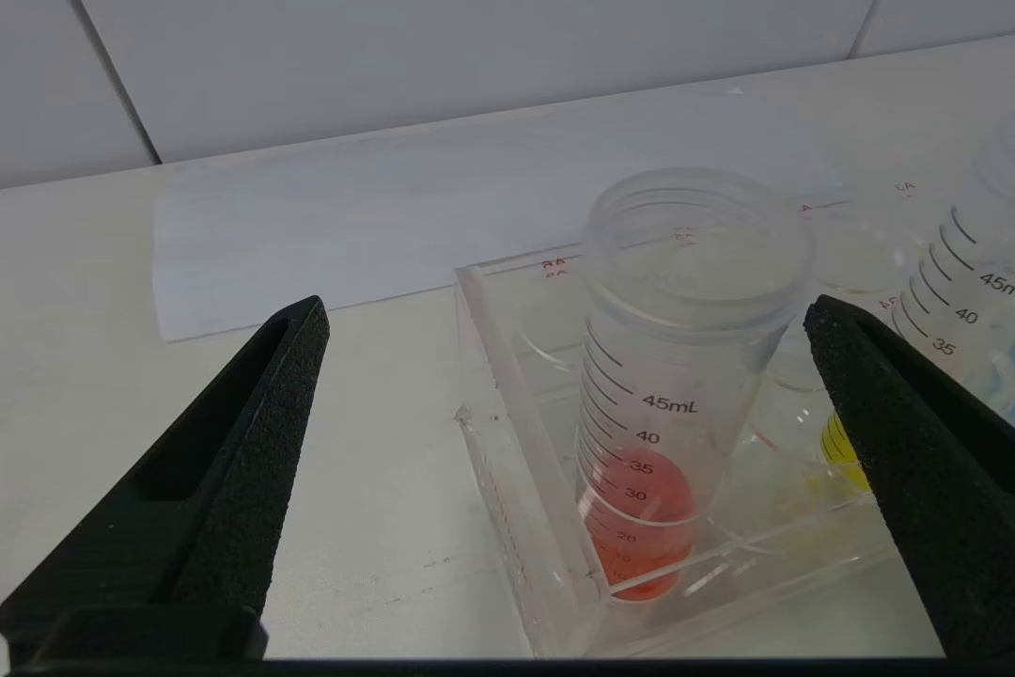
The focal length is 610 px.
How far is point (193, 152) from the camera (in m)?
0.292
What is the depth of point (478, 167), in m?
0.289
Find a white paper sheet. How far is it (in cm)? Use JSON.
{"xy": [344, 219], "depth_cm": 26.3}
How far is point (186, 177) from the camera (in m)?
0.271
